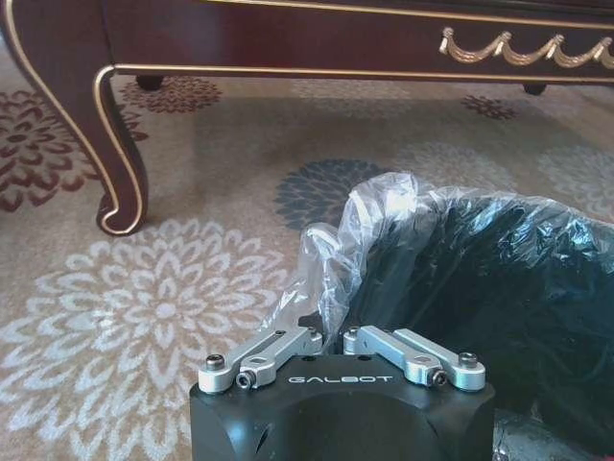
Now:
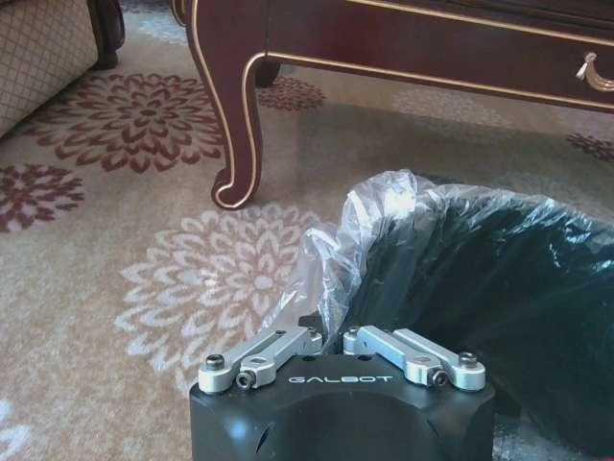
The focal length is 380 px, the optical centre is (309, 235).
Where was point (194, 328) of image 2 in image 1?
[90, 380]
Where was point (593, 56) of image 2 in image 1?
[450, 30]
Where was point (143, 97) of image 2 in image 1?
[9, 120]
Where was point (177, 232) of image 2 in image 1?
[62, 274]
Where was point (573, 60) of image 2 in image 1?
[434, 37]
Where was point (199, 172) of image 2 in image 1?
[83, 199]
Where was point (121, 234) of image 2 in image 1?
out of view
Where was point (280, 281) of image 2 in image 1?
[184, 306]
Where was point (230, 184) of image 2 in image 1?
[116, 210]
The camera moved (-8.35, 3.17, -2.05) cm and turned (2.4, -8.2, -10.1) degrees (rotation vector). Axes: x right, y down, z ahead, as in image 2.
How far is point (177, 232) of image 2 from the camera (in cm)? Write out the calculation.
Same point in image 1: (62, 274)
Lens distortion: small
With the camera's turn undone = (62, 274) rotated by (-2.4, 8.2, 10.1) degrees = (128, 250)
Parallax in x = 128 - 177 = -49 px
Pixels from centre = 128 - 309 = -181 px
Depth = (focal length * move right - pixels from centre * move ahead) / parallax = (380 * (-8.35) - (-181) * (-2.05)) / (-49) = (-3173 - 371.05) / (-49) = -3544.05 / (-49) = 72.3 cm
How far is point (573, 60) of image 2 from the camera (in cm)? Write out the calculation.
Same point in image 1: (434, 37)
Lens distortion: small
With the camera's turn undone = (434, 37) rotated by (-2.4, 8.2, 10.1) degrees = (528, 75)
Parallax in x = 528 - 573 = -45 px
Pixels from centre = 528 - 309 = 219 px
Depth = (focal length * move right - pixels from centre * move ahead) / parallax = (380 * (-8.35) - 219 * (-2.05)) / (-45) = (-3173 - (-448.95)) / (-45) = -2724.05 / (-45) = 60.5 cm
